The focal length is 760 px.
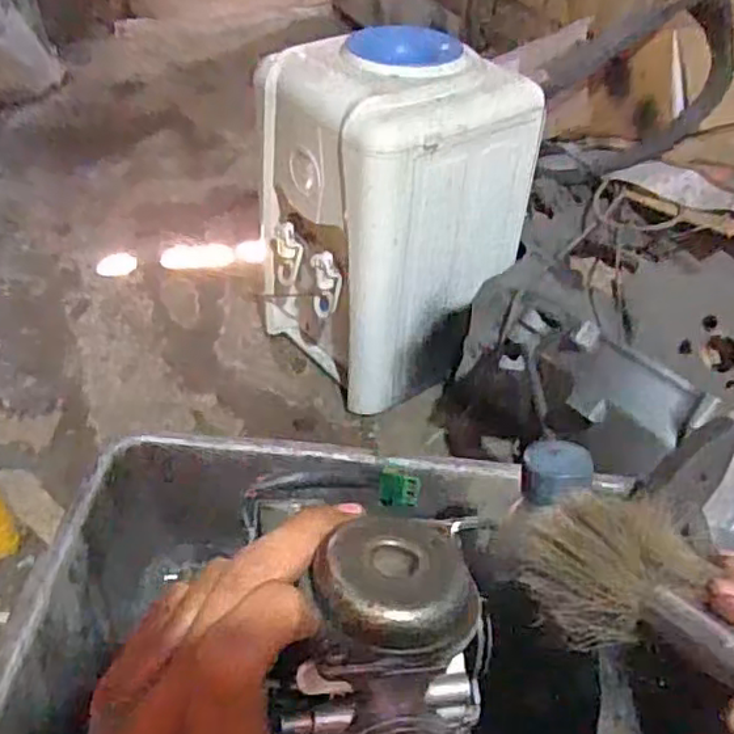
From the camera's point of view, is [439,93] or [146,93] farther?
[146,93]

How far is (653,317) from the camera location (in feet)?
3.528

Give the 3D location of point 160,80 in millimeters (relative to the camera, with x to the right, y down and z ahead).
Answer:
(-541, -751, 1990)

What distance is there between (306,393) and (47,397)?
1.315 feet

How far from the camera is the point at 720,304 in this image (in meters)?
1.041

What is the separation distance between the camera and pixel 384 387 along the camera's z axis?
3.787ft

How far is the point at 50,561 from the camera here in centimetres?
40.9

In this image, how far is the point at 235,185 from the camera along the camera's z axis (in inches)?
68.04

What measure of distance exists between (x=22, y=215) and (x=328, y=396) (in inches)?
32.75

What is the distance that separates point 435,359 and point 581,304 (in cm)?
23.3

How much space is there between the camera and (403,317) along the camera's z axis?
109.5 cm

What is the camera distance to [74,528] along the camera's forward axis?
431mm

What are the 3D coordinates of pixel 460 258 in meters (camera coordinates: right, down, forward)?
(0.135, -0.156, 1.093)

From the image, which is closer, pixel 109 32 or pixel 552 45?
pixel 552 45

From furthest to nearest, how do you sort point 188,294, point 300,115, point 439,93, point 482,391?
point 188,294 > point 482,391 > point 300,115 > point 439,93

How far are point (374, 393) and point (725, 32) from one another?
0.752 metres

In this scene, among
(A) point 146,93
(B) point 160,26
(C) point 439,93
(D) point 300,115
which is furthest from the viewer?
(B) point 160,26

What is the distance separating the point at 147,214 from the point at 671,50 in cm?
104.5

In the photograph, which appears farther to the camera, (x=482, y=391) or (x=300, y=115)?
(x=482, y=391)

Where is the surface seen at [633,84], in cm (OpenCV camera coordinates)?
(41.8, -44.3, 119.0)

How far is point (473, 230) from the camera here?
3.530ft

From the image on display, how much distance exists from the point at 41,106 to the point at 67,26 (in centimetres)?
52.8

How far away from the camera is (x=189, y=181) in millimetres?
1708
